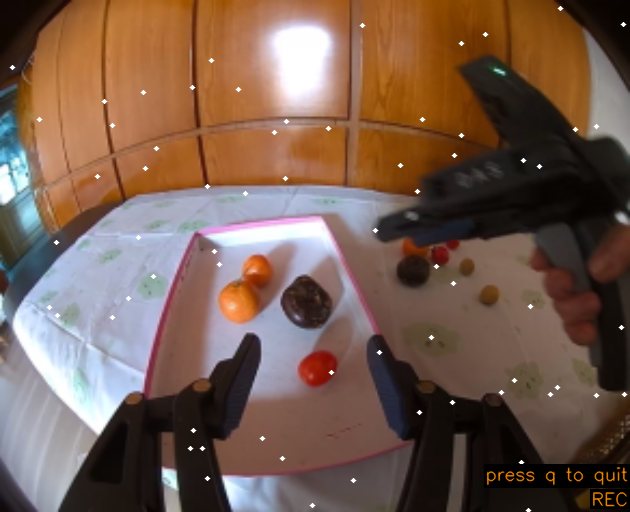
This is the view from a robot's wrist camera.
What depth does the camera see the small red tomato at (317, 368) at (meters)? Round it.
0.16

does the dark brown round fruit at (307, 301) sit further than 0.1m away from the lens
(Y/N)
Y

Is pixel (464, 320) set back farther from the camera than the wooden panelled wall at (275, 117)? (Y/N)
N

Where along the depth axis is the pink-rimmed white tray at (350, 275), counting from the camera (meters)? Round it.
0.24

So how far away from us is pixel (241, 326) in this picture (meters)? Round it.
0.22

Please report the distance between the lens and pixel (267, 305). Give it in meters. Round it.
0.24

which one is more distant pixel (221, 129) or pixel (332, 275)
pixel (221, 129)

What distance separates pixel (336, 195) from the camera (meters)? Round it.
0.48

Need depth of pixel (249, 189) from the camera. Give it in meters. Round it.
0.51

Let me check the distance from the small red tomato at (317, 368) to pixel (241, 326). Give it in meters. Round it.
0.09

